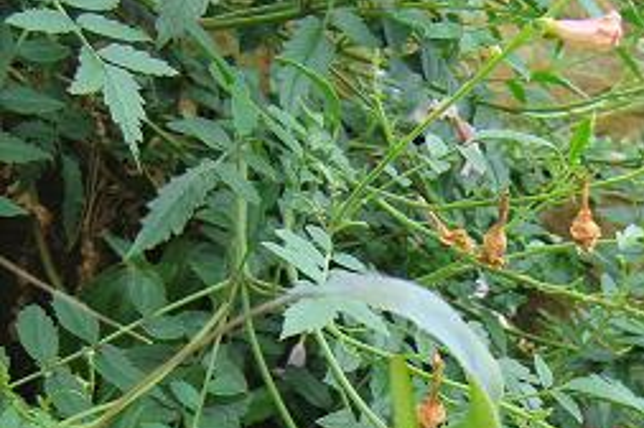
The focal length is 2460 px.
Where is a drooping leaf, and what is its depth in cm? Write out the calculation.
Position in the image: (174, 207)
Opposite edges: (128, 258), (212, 164)
Size in pixels = sqrt((212 - 128)**2 + (258 - 164)**2) = 126 px
Real size ~ 5.0 cm
Distance = focal length * real size / size in pixels = 2460 * 5.0 / 126 = 97.6 cm
